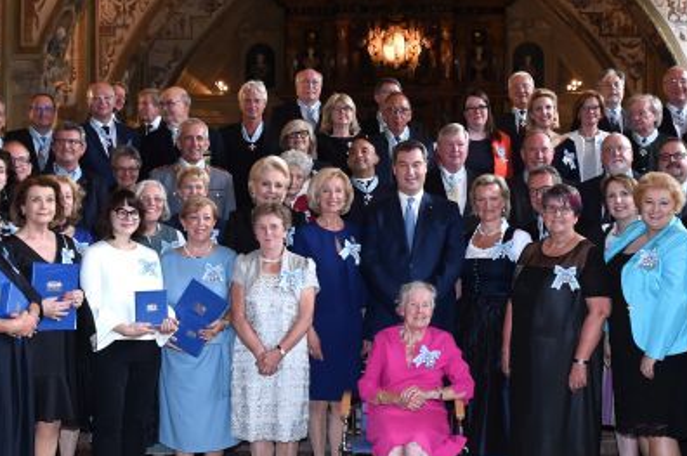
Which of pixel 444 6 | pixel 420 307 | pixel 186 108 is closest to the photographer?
pixel 420 307

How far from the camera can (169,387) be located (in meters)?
5.99

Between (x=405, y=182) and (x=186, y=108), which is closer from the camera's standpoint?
(x=405, y=182)

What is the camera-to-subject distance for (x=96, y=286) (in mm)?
5660

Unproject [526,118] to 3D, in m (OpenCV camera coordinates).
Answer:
(1.46, -0.87, 8.60)

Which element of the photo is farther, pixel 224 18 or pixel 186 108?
pixel 224 18

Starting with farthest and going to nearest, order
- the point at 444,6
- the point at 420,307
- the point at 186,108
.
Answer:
1. the point at 444,6
2. the point at 186,108
3. the point at 420,307

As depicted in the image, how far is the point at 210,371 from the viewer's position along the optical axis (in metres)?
6.00

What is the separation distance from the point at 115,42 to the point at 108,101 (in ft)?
44.7

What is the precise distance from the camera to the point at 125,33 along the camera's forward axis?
70.8 ft

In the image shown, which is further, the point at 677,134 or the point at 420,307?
the point at 677,134

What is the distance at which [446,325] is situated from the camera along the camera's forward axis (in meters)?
6.15

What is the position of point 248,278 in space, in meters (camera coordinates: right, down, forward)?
(-0.52, 0.28, 5.91)

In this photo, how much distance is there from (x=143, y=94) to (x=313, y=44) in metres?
18.3

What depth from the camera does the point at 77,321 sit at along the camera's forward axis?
587 cm

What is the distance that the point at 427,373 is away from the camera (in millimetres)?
5343

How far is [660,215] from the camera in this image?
5.45 metres

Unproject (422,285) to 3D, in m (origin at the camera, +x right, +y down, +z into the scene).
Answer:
(0.39, 0.28, 5.37)

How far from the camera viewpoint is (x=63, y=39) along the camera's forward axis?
1797 centimetres

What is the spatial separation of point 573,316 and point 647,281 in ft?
1.44

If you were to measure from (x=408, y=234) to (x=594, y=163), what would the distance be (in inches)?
104

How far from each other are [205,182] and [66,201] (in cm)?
92

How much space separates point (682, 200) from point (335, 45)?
22.0m
